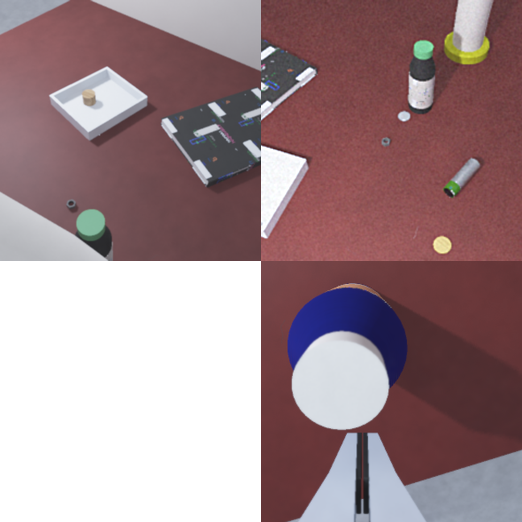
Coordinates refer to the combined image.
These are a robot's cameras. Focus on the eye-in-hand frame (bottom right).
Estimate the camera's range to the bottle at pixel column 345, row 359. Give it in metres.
0.075
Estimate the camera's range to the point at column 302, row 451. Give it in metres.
0.249
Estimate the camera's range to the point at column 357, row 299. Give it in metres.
0.101
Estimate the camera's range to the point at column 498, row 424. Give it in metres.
0.258
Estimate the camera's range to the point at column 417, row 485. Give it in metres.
1.262
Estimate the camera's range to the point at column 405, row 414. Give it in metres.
0.243
